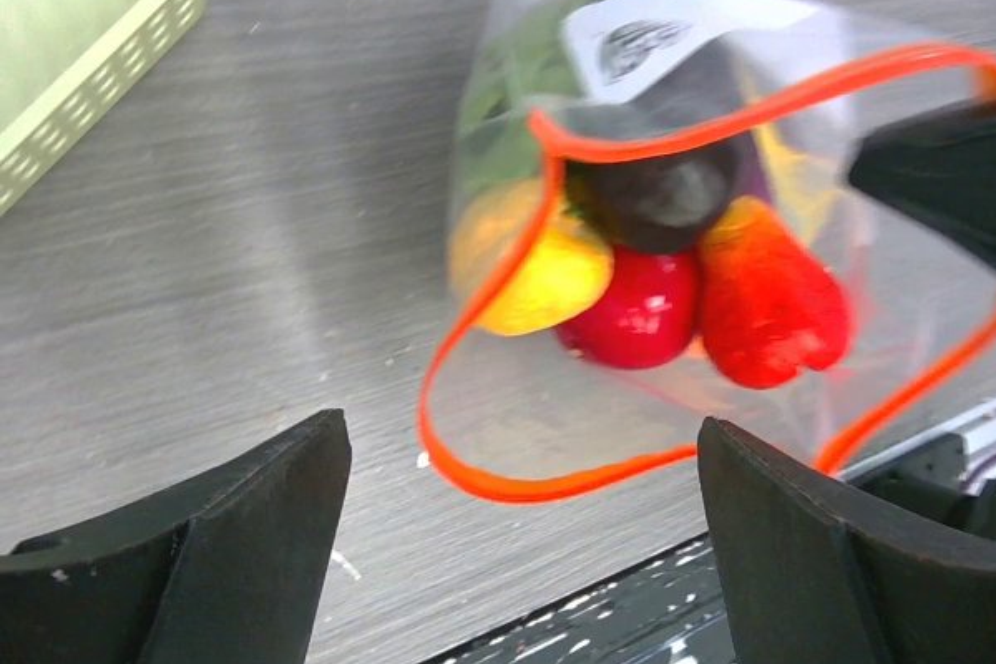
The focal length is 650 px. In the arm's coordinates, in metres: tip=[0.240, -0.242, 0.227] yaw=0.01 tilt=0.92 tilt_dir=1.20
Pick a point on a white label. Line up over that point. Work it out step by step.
White label: pixel (624, 42)
Spot straight below the gripper: (349, 366)
Gap right in the picture ≈ 0.042 m
Gap up in the picture ≈ 0.104 m
Picture right, in the arm's axes = (cos(yaw), sin(yaw)) = (cos(0.01), sin(0.01)) = (1.000, 0.010)
Picture up, in the arm's axes = (-sin(yaw), cos(yaw)) = (-0.010, 1.000)
Move = gap right × picture right + gap up × picture up = 0.042 × (1.000, 0.010) + 0.104 × (-0.010, 1.000) = (0.041, 0.104) m
New position = tip + move = (0.240, -0.242) + (0.041, 0.104) = (0.281, -0.138) m
Length of the move = √(0.041² + 0.104²) = 0.112 m
Lined up before the move (within 0.02 m)? 0.112 ≥ 0.02, so no
